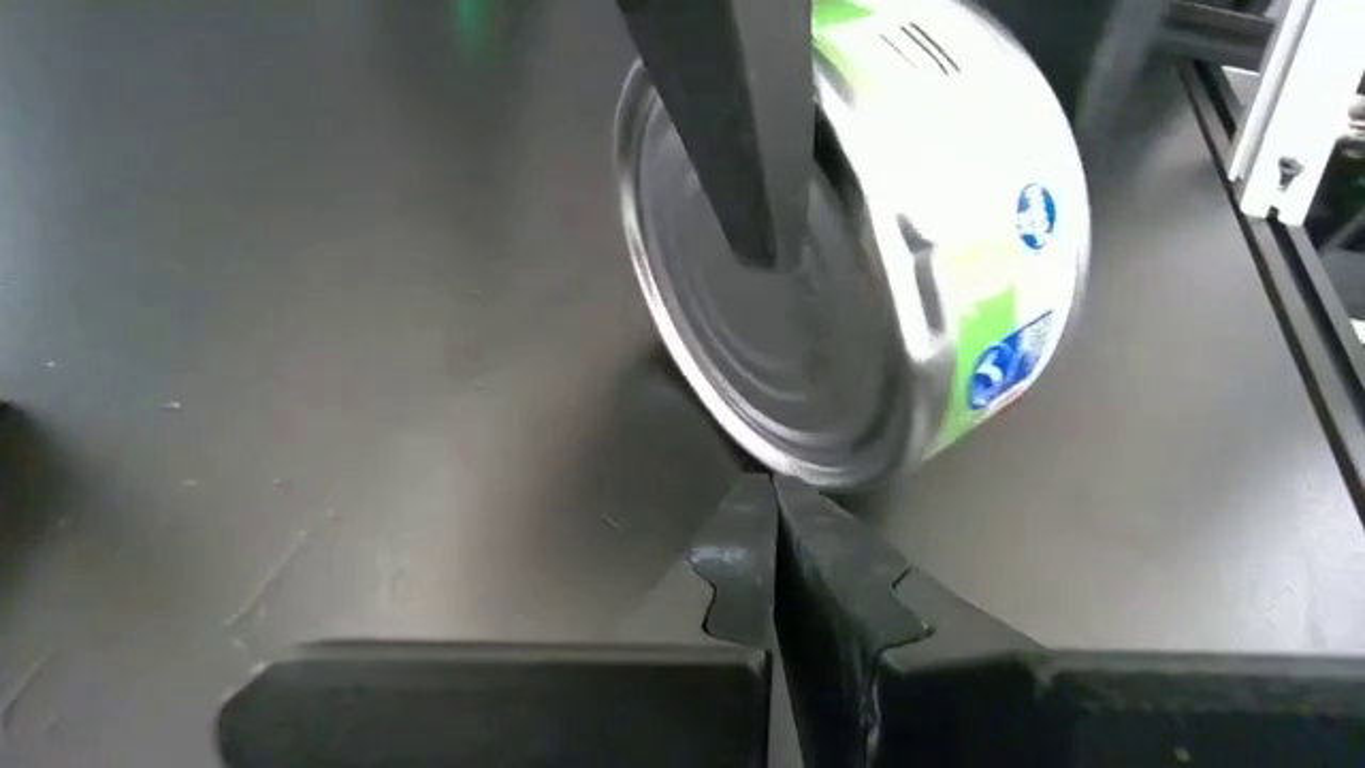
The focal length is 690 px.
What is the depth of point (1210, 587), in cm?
14.4
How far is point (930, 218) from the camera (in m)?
0.088
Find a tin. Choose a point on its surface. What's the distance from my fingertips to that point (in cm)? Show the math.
Where the fingertips would meet: at (753, 511), depth ≈ 11.0 cm
Tin: at (860, 353), depth ≈ 10.2 cm
Ahead = object depth − fingertip depth = 10.2 − 11.0 = -0.8 cm
Right of the fingertips ≈ 1.5 cm
Down from the fingertips ≈ -2.5 cm
Total distance = √(ahead² + right² + down²) = √((-0.8)² + 1.5² + (-2.5)²) = 3.0 cm
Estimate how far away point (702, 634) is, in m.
0.061
